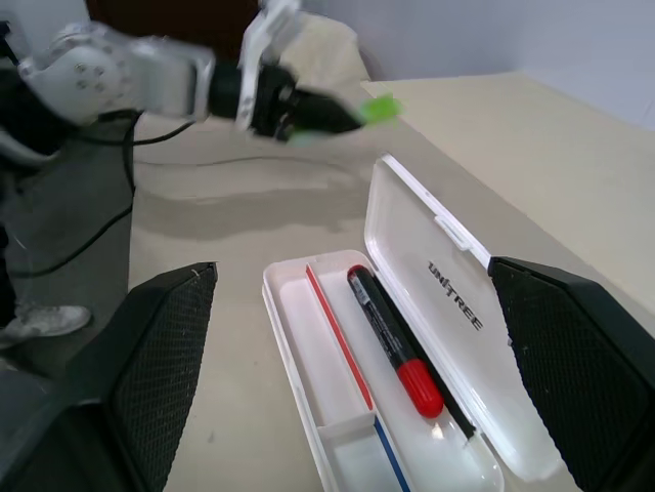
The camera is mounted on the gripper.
Where along the depth axis is the spot at (352,235), counting from the camera? Roughly is fine. Use a full sentence. The depth of the spot at (352,235) is 37 centimeters.
How far do you reckon the spot at (475,410) is from the spot at (391,468)? Roughly is fine. Use a full sentence. The segment joining the spot at (475,410) and the spot at (391,468) has a length of 6 centimeters.
Depth estimate for the spot at (425,273), please. Roughly is fine. Use a full sentence. The spot at (425,273) sits 26 centimeters from the camera.
Work out how much farther the spot at (17,319) lies from the camera than the spot at (391,468) does. Roughly is fine. Use a full sentence. In this image, the spot at (17,319) is behind the spot at (391,468) by roughly 83 centimeters.
If you measured straight from the spot at (513,260) to the spot at (284,220) with a ruler, what would you get? Roughly is fine. Use a full sentence. Taking depth into account, the spot at (513,260) and the spot at (284,220) are 30 centimeters apart.
